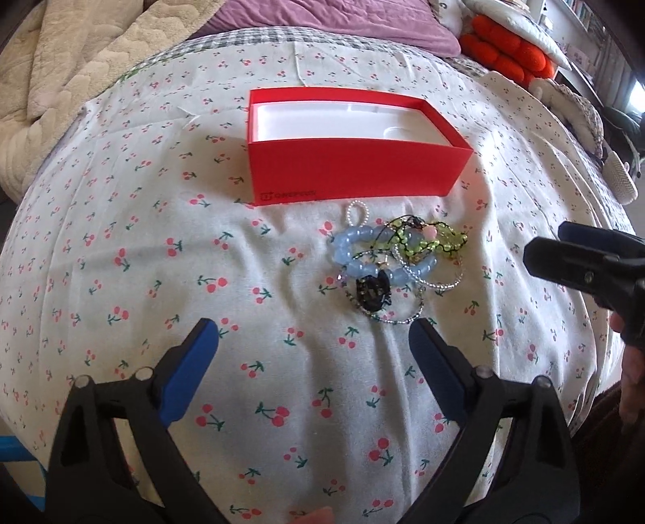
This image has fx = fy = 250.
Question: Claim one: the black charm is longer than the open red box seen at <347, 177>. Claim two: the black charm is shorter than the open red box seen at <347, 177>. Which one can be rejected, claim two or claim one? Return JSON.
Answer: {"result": "claim one"}

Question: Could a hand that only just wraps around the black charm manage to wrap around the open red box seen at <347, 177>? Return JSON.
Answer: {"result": "no"}

